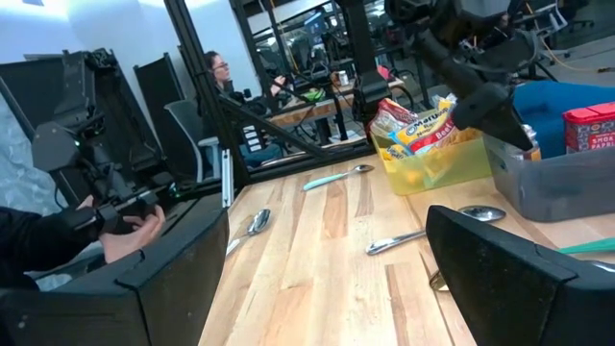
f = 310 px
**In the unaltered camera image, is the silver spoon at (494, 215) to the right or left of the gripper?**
Right.

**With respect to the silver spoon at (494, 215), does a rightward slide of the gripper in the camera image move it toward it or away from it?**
Toward it.

